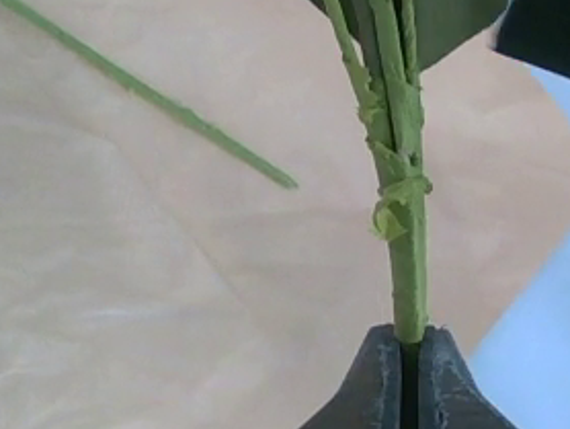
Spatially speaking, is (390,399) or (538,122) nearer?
(390,399)

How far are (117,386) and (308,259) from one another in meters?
0.108

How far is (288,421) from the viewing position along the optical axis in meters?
0.352

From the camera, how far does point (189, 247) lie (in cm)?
35.9

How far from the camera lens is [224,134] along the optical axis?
1.270 feet

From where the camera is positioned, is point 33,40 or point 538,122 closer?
point 33,40

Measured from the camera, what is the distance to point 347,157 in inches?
16.47

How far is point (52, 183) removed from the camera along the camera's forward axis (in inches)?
13.43

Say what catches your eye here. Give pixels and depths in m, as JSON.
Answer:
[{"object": "loose thin green stem", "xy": [29, 13], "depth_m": 0.358}]

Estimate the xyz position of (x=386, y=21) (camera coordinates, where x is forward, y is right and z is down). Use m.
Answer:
(0.119, 0.015, -0.028)

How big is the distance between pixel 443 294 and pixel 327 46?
5.82 inches

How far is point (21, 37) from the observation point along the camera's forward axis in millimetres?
358

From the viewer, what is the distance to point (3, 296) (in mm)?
317

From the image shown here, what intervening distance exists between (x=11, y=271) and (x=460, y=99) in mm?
273

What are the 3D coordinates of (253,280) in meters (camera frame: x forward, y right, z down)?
(0.368, -0.013, 0.030)

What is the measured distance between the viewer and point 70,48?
14.35 inches

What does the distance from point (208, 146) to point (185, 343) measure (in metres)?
0.093

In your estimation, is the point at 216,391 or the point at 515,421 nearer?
the point at 216,391
